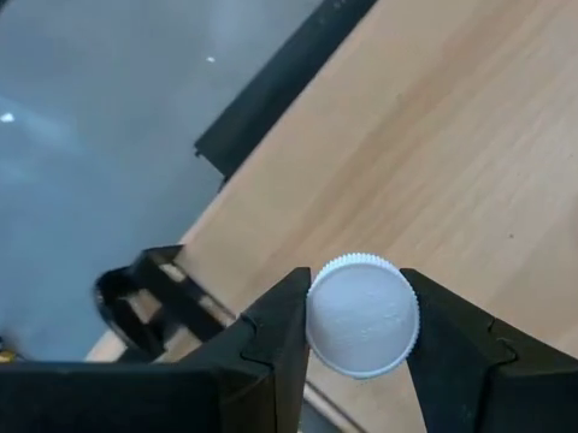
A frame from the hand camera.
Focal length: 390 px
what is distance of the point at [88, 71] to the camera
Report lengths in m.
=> 0.706 m.
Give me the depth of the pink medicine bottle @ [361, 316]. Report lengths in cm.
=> 8.3 cm.
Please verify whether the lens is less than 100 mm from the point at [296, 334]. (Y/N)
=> Y.
